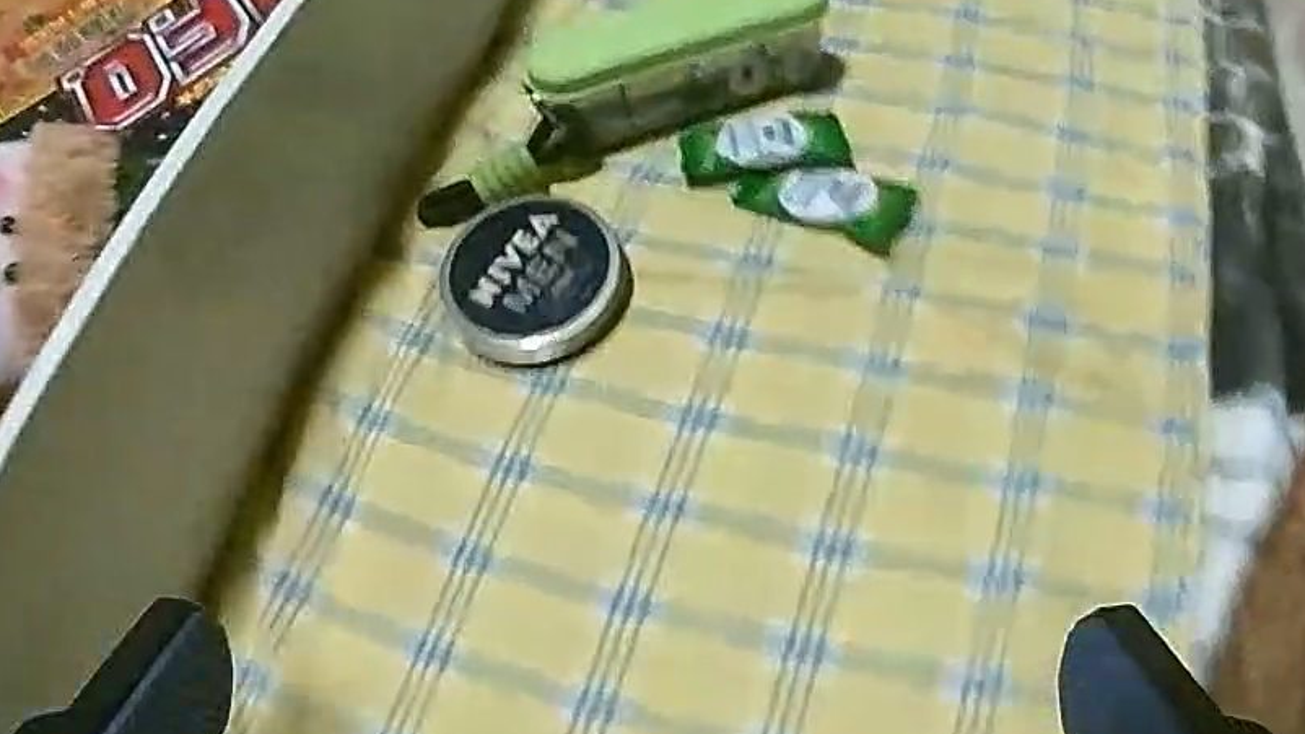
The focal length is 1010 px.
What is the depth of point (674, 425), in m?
0.29
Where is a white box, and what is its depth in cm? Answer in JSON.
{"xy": [254, 186], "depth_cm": 26.6}
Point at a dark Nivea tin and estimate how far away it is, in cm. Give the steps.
Location: (537, 290)
Edge pixels: (456, 321), (619, 240)
Apparent size = sqrt((619 - 456)^2 + (321 - 240)^2) = 182 px
Physical size: about 5.6 cm
Depth = focal length * physical size / apparent size = 1010 * 5.6 / 182 = 31.1 cm
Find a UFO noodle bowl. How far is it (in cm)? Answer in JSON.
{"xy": [127, 8], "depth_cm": 31.6}
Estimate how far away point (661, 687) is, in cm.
24.6
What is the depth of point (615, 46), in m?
0.33
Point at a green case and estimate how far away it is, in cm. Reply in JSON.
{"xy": [671, 36], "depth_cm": 32.6}
